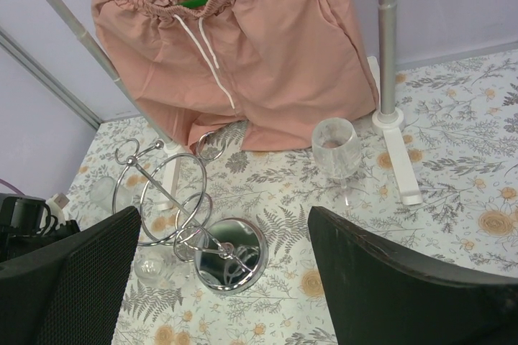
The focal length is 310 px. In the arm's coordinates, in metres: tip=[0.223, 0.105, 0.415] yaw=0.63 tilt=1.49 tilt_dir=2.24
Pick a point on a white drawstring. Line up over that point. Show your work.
White drawstring: pixel (177, 17)
Where the gripper would land: (337, 333)
Error right in the image ≈ -0.114 m
Error up in the image ≈ 0.394 m
Image right, in the arm's axes = (cos(yaw), sin(yaw)) = (cos(0.63), sin(0.63)) = (0.808, 0.589)
Image up, in the arm's axes = (-sin(yaw), cos(yaw)) = (-0.589, 0.808)
Move = error right × image right + error up × image up = -0.114 × (0.808, 0.589) + 0.394 × (-0.589, 0.808) = (-0.324, 0.251) m
Target = tip + move = (0.223, 0.105) + (-0.324, 0.251) = (-0.101, 0.356) m
Length of the move = √((-0.324)² + 0.251²) = 0.410 m
Lined up before moving (within 0.02 m)? 0.410 ≥ 0.02, so no
